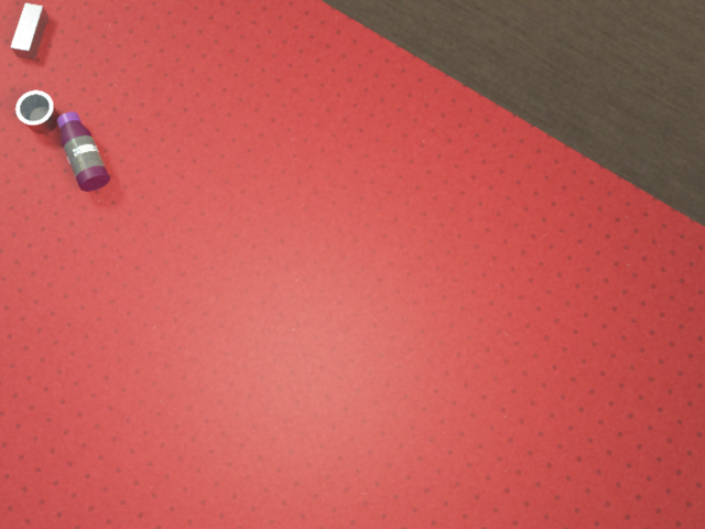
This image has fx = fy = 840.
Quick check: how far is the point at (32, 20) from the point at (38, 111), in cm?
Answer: ~13 centimetres
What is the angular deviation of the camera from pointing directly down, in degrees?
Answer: ~15°
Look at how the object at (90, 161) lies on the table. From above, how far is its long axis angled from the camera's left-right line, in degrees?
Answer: ~65°
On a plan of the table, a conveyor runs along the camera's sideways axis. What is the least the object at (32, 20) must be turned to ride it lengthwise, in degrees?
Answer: ~80°
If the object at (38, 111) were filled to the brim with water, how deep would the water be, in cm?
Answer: ~3 centimetres
